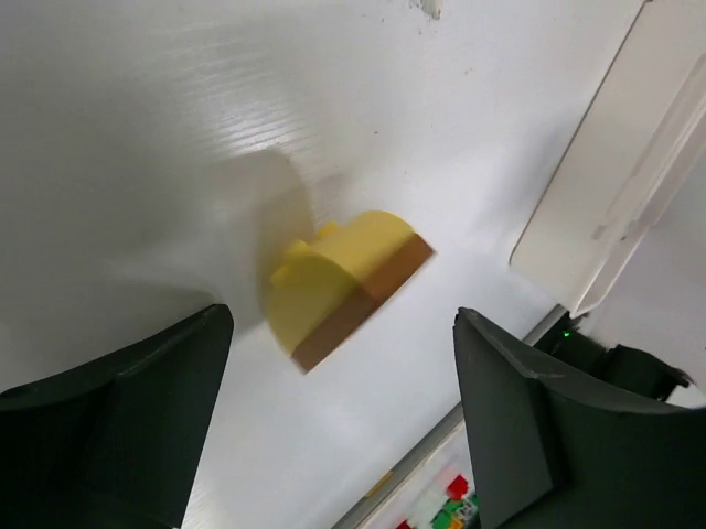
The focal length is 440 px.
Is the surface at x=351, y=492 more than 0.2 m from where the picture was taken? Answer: Yes.
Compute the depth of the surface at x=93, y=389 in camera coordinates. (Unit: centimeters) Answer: Roughly 7.6 cm.
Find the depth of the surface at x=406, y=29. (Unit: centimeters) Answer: Roughly 14.7 cm.
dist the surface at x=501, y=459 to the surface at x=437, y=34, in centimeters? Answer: Roughly 14.3 cm.
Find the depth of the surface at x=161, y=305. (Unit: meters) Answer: Roughly 0.135 m.
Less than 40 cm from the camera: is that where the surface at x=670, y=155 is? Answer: Yes.
